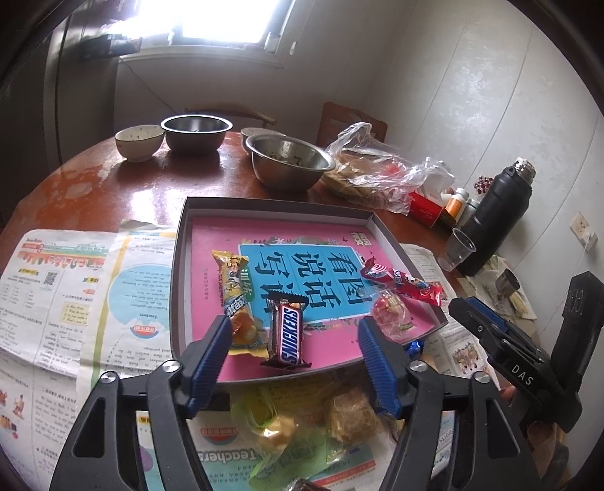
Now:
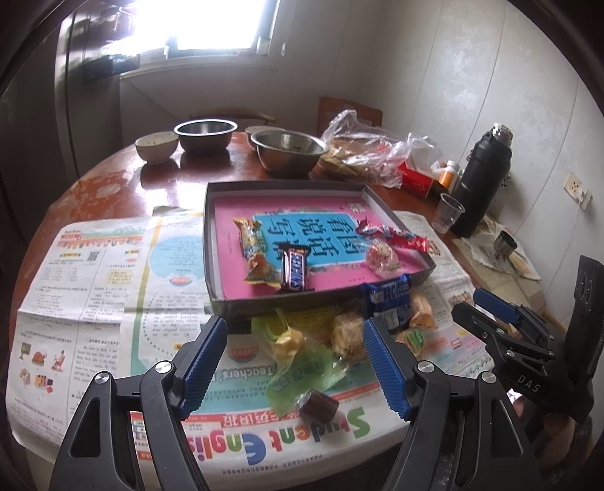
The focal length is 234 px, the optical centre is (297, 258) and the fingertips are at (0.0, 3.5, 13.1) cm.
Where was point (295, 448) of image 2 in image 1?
out of view
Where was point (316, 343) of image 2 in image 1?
[309, 428]
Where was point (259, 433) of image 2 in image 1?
out of view
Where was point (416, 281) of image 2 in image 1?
[424, 339]
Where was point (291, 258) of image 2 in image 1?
[284, 316]
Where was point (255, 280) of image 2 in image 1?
[236, 348]
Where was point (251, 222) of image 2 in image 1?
[235, 259]
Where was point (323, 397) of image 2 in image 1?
[313, 487]
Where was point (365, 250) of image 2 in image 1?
[372, 299]
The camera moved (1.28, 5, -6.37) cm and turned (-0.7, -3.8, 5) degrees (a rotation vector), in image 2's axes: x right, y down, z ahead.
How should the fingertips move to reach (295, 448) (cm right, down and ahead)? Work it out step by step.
Same point in image 1: out of view, so can't triangulate
Depth by eye ≈ 15.0 cm
Right of the camera ≈ -0.1 cm
Down from the camera ≈ 16.1 cm
From the fingertips = (right, down, depth) - fingertips = (-0.1, 16.1, 15.0) - (0.0, 3.5, 13.1) = (-0.1, 12.6, 1.9) cm
Between the fingers? no
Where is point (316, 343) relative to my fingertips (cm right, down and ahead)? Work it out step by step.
Same point in image 1: (309, 428)
Lens distortion: too large to triangulate
Depth by eye ≈ 21.5 cm
Right of the camera ≈ 1.8 cm
Down from the camera ≈ 8.1 cm
From the fingertips = (right, down, depth) - fingertips = (1.8, 8.1, 21.5) - (0.0, 3.5, 13.1) = (1.8, 4.6, 8.4) cm
Between the fingers? no
